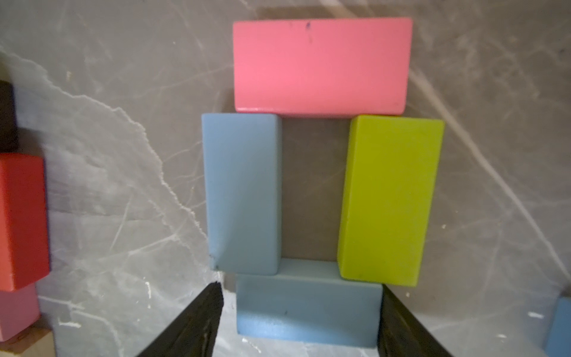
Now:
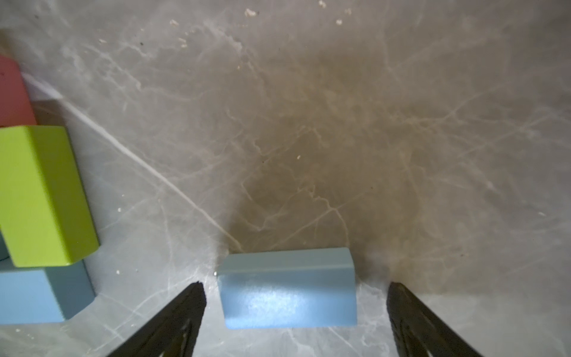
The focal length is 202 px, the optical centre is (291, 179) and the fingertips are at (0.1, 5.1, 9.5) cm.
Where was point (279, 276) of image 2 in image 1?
out of view
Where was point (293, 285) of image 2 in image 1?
out of view
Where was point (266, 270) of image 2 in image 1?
out of view
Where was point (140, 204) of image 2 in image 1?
[474, 224]
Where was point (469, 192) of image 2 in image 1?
out of view
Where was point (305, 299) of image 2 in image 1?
out of view
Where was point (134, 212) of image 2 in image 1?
[462, 232]
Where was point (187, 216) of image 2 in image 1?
[526, 246]
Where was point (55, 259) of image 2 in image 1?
[402, 278]
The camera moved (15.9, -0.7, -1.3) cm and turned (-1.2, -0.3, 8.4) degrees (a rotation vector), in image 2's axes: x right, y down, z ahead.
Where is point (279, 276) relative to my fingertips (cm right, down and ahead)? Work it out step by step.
Match in image 1: out of view, so can't triangulate
Estimated depth ≈ 8.8 cm
Right of the camera ≈ -0.5 cm
Down from the camera ≈ 4.0 cm
From the fingertips = (right, down, depth) - fingertips = (-0.5, 4.0, 8.8) - (0.1, 5.1, 9.5) = (-0.6, -1.1, -0.7) cm
Between the fingers? maybe
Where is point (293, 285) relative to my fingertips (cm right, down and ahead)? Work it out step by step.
Match in image 1: out of view, so can't triangulate
Estimated depth ≈ 8.8 cm
Right of the camera ≈ 0.1 cm
Down from the camera ≈ 4.3 cm
From the fingertips = (right, down, depth) - fingertips = (0.1, 4.3, 8.8) - (0.1, 5.1, 9.5) = (0.0, -0.8, -0.7) cm
Between the fingers? yes
